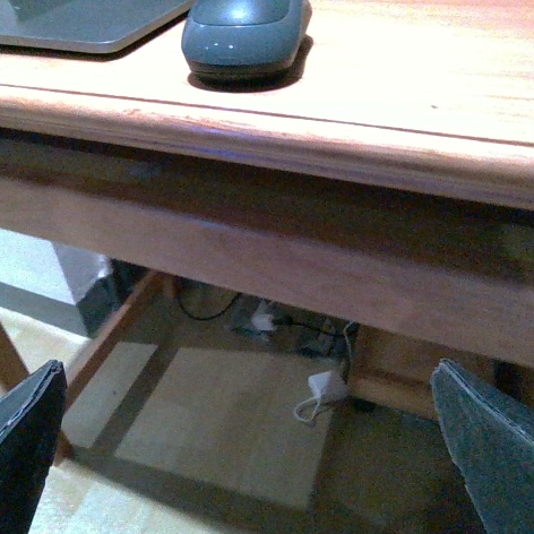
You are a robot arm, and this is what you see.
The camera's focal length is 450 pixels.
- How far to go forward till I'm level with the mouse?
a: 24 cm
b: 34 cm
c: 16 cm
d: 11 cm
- c: 16 cm
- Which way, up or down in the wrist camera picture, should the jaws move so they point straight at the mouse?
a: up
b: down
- a: up
